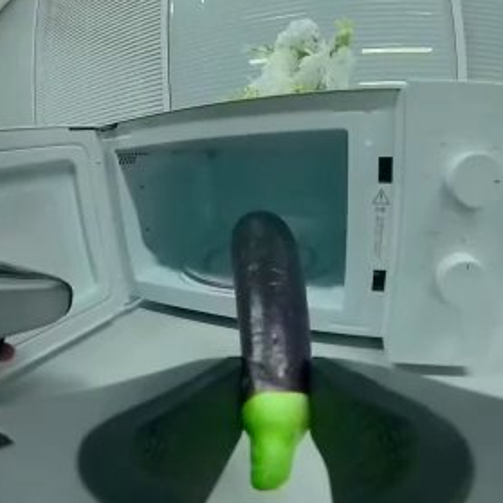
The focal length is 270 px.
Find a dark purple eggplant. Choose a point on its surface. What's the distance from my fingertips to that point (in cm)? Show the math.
Where the fingertips would meet: at (260, 353), depth ~ 10.7 cm
Dark purple eggplant: at (271, 307), depth ~ 12.0 cm
Forward = object depth - fingertip depth = 12.0 - 10.7 = 1.3 cm
Right of the fingertips ~ 0.4 cm
Down from the fingertips ~ -1.6 cm
Total distance = sqrt(forward**2 + right**2 + down**2) = sqrt(1.3**2 + 0.4**2 + (-1.6)**2) = 2.1 cm
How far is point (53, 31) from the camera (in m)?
1.102
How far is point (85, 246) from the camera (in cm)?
29.1
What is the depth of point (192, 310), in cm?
35.6
